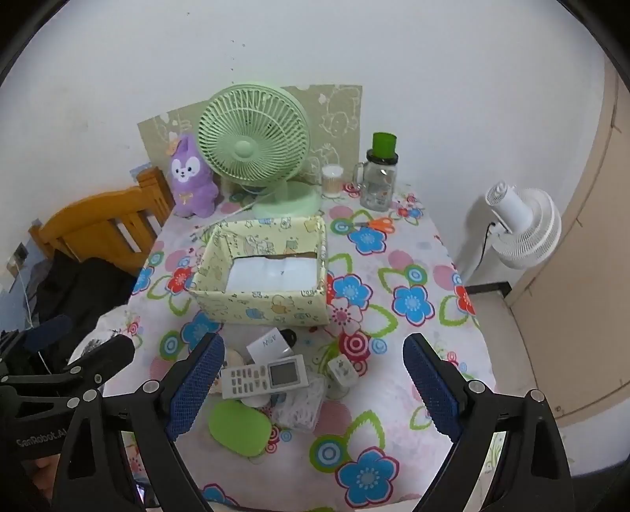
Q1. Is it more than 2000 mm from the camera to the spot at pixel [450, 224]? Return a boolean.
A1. false

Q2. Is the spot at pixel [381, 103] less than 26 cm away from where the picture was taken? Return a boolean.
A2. false

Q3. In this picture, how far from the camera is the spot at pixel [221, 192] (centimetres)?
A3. approx. 66.0 cm

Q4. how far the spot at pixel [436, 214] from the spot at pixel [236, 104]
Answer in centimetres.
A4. approx. 72.2 cm

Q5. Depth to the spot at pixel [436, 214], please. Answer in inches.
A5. approx. 30.0 in

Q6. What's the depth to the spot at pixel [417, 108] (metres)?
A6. approx. 0.484 m

